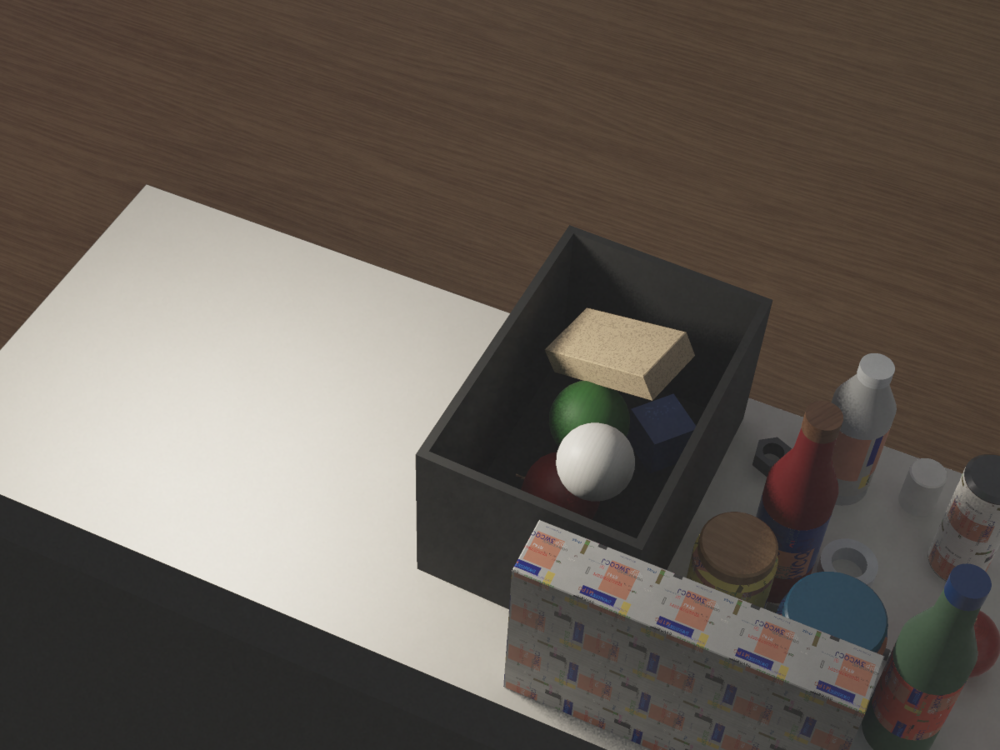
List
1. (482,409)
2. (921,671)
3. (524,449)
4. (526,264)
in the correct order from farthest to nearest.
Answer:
(526,264), (524,449), (482,409), (921,671)

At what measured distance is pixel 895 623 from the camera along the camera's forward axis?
1369 millimetres

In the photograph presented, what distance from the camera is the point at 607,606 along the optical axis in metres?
1.16

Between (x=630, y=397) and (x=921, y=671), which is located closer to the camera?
(x=921, y=671)

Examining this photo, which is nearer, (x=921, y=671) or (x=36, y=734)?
(x=36, y=734)

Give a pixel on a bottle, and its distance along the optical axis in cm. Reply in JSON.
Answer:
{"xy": [802, 497], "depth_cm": 126.4}

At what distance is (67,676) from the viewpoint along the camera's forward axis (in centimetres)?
80.5

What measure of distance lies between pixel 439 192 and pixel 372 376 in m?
1.58

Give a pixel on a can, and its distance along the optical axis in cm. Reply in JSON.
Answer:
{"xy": [970, 519], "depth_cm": 132.3}

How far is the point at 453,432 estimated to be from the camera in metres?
1.31

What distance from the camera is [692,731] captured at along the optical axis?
1.23 metres

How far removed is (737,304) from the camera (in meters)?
1.40

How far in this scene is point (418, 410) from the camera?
1505mm

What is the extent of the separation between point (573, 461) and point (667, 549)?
5.03 inches

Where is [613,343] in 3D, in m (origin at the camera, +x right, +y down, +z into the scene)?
(0.099, -0.027, 1.353)

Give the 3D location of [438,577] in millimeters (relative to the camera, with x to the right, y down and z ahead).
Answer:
(-55, 180, 1381)

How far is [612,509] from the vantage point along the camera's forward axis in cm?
143.4

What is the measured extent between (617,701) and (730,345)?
1.199 ft

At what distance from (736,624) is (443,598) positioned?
0.31m
